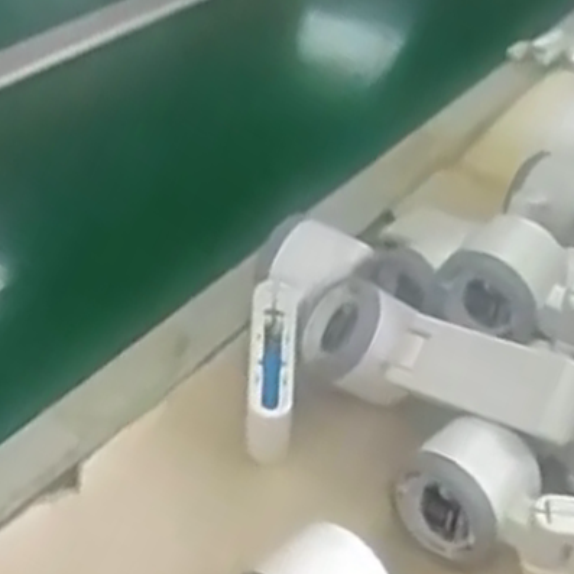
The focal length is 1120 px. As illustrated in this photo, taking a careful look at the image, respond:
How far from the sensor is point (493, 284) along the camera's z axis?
566 mm

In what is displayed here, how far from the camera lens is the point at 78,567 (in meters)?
0.510

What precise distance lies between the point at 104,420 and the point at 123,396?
0.062ft

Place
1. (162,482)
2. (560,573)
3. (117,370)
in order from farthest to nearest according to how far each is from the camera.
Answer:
(117,370) > (162,482) > (560,573)

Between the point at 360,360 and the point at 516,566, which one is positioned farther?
the point at 360,360

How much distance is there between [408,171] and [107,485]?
0.383 metres

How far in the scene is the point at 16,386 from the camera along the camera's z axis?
1.558 m

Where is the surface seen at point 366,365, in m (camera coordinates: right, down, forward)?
(0.041, 0.040, 0.573)

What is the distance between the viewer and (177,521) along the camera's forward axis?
54.1 centimetres

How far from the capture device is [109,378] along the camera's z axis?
0.618m

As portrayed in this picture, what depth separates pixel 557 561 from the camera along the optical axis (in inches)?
19.33

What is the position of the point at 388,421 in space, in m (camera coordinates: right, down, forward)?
(0.054, 0.072, 0.598)

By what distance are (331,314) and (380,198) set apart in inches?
9.90

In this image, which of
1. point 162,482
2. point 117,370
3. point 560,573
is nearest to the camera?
point 560,573

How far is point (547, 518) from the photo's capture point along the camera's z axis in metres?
0.488

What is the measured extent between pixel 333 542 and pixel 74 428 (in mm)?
177

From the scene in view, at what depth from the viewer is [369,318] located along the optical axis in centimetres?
57.7

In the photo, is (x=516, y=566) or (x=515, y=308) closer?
(x=516, y=566)

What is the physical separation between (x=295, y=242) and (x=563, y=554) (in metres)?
0.244

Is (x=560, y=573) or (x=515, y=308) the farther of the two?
(x=515, y=308)

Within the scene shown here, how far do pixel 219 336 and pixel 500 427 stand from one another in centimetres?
18.4

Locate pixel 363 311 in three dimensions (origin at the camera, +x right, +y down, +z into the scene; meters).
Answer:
(0.040, 0.013, 0.580)

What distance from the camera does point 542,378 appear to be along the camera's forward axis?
507mm
